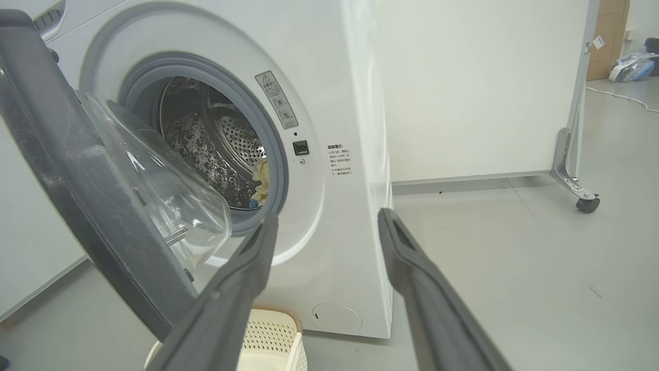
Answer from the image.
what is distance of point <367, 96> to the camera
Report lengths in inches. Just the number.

15.0

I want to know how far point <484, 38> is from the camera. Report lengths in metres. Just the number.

0.742

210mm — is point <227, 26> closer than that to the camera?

no

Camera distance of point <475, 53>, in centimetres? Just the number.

76.4

